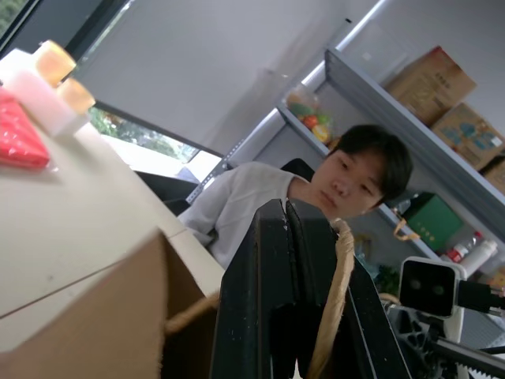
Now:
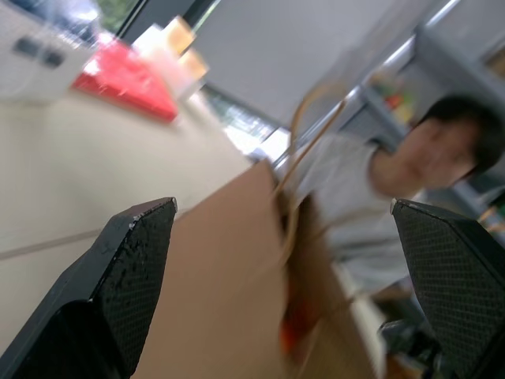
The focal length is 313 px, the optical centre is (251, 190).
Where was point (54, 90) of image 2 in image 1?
out of view
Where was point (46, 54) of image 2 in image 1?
out of view
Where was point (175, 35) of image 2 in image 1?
[48, 60]
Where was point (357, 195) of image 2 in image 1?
hidden
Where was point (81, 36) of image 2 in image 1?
out of view
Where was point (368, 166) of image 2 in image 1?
[286, 195]
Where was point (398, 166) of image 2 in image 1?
[315, 195]
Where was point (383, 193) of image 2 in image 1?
hidden
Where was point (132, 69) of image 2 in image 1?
out of view
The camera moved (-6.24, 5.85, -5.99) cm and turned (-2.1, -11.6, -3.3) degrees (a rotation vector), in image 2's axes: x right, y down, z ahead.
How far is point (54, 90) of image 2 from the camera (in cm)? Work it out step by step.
Same point in image 1: out of view, so can't triangulate
Depth ~ 32.7 cm
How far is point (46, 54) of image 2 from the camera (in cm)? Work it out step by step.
Same point in image 1: out of view, so can't triangulate
Depth ~ 29.0 cm
